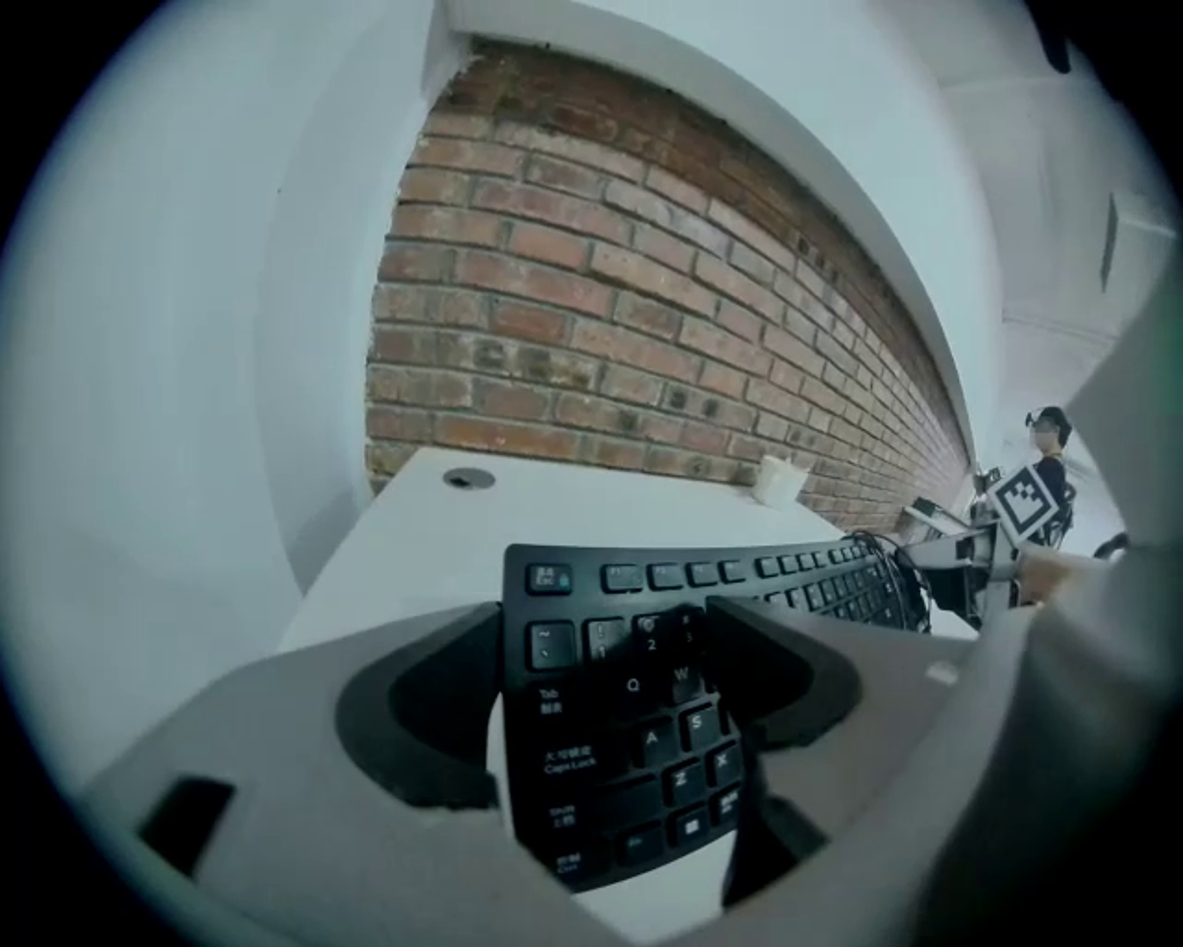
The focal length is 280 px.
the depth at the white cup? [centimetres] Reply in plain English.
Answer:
From where the picture was taken, the white cup is about 49.4cm away.
